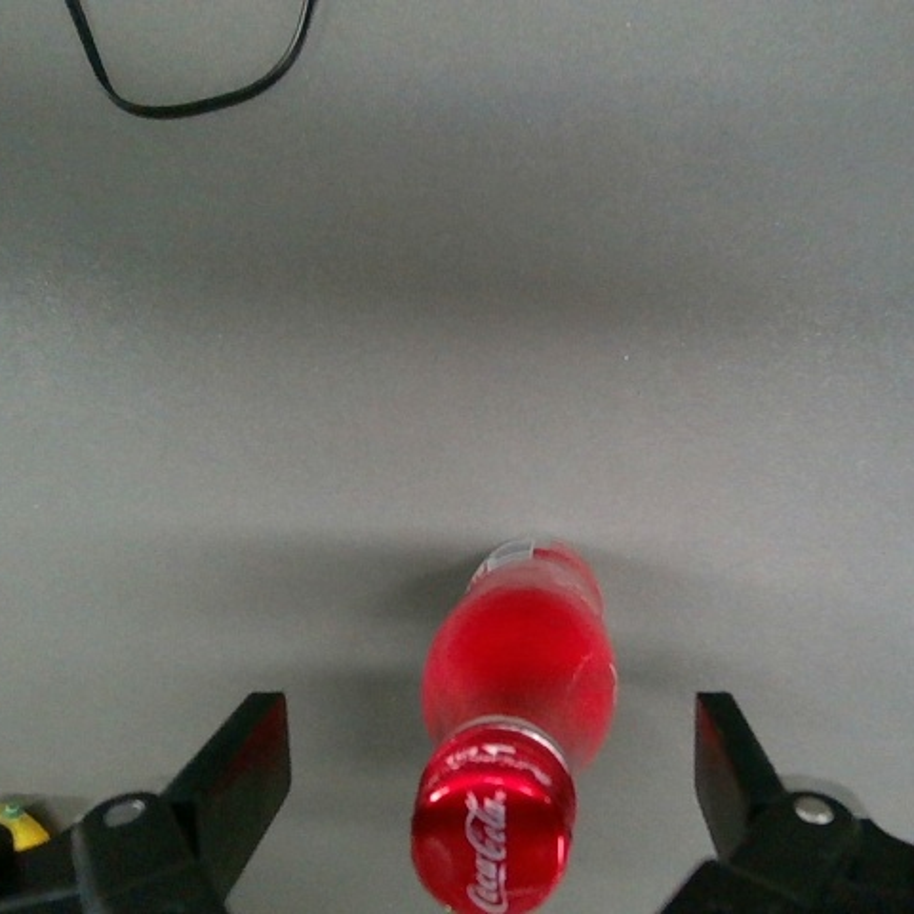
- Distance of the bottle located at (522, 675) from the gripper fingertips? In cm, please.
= 1.2
